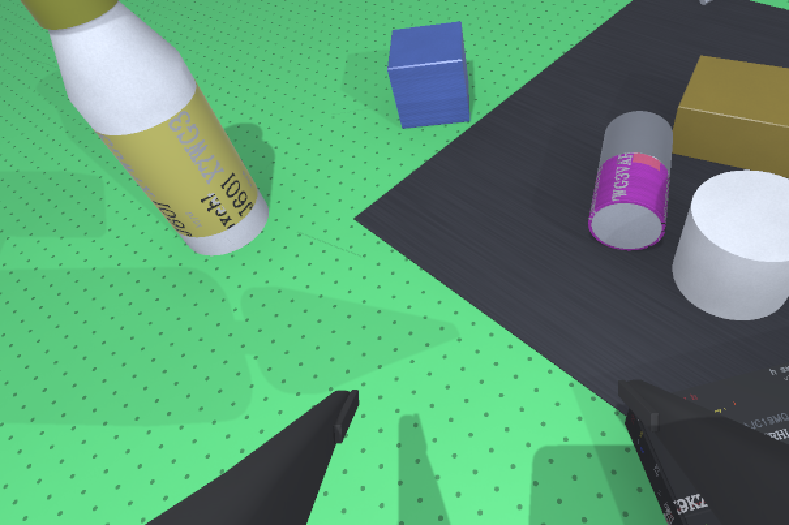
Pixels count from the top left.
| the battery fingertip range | 12.6 cm |
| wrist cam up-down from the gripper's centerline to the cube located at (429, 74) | up: 12.5 cm |
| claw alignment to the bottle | left: 13.2 cm; up: 9.2 cm |
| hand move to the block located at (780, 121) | right: 14.2 cm; up: 9.1 cm; forward: 10.4 cm |
